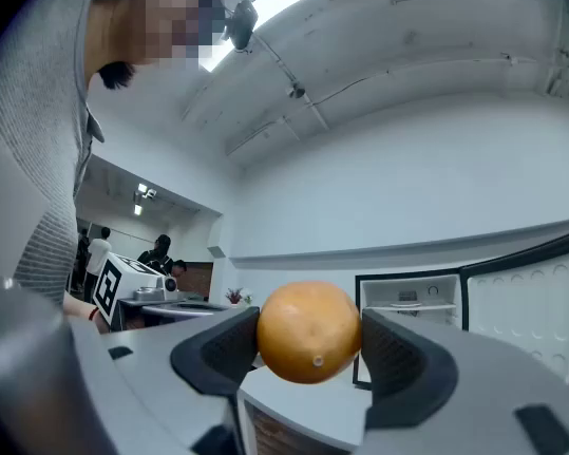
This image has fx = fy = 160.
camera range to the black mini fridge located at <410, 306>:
18.0in
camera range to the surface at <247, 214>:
96.1in
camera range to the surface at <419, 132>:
45.4in
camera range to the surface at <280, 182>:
86.9in
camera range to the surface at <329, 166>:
68.8in
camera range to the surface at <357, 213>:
54.2in
